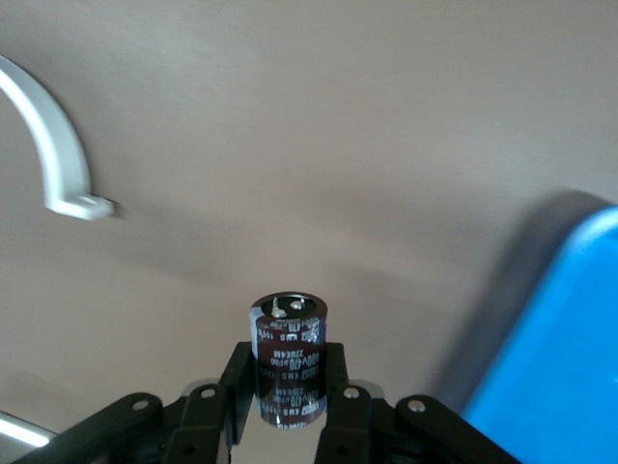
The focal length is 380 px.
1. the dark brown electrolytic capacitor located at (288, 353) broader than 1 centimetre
Yes
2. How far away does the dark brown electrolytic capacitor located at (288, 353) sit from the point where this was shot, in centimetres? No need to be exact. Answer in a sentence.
Looking through the camera, the dark brown electrolytic capacitor located at (288, 353) is about 14 centimetres away.
